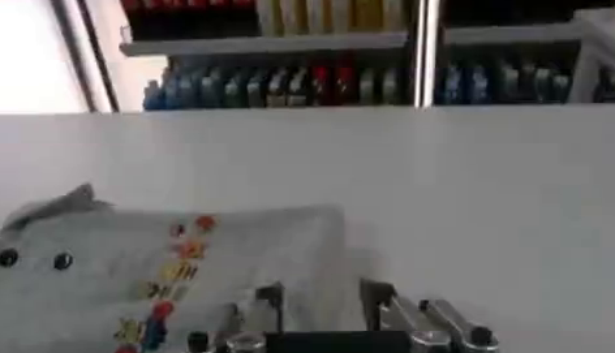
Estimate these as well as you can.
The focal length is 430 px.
[request] For the surface at (55, 106) and the surface at (540, 38), whose distance to the camera is larger? Tell me briefly.
[reply] The surface at (55, 106), it's more distant.
[request] Has the shirt seen at (142, 282) got more than 7.2 inches of space between it and the camera? Answer yes or no.
[reply] yes
[request] Can you tell if the surface at (418, 95) is closer to the camera than the surface at (511, 340)? Answer yes or no.
[reply] no
[request] Depth-wise, the surface at (97, 278) or the surface at (1, 347): which comes first? Tell me briefly.
[reply] That's the surface at (1, 347).
